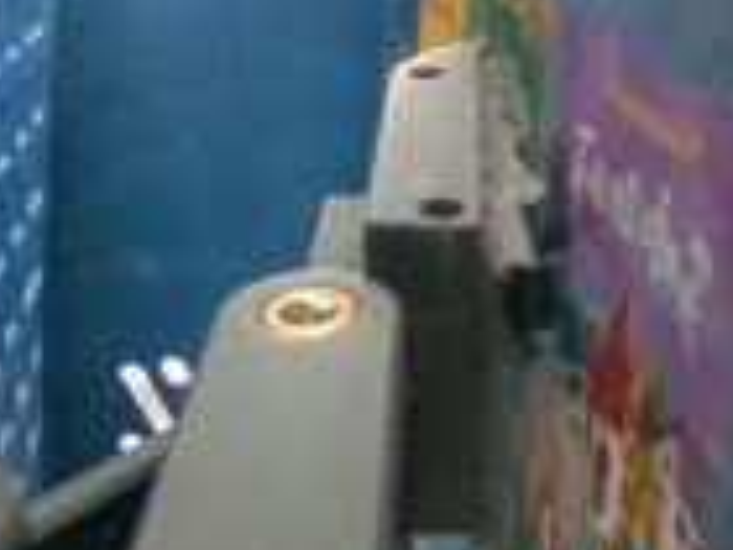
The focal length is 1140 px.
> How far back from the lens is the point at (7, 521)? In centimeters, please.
6.8 cm
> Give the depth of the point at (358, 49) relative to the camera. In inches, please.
10.7 in
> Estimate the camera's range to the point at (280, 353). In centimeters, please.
8.0 cm
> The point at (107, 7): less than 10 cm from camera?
no
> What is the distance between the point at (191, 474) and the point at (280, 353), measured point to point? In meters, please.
0.013 m
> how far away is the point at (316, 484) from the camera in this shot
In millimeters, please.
68 mm
